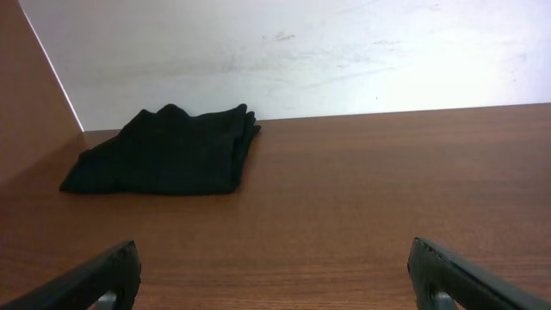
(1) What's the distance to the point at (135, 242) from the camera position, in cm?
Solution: 34.8
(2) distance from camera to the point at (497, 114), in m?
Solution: 0.539
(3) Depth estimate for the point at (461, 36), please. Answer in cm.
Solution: 51.3
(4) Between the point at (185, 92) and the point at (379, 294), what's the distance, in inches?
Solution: 21.1
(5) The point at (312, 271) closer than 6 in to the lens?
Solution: nope
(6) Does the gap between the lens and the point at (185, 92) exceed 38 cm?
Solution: yep
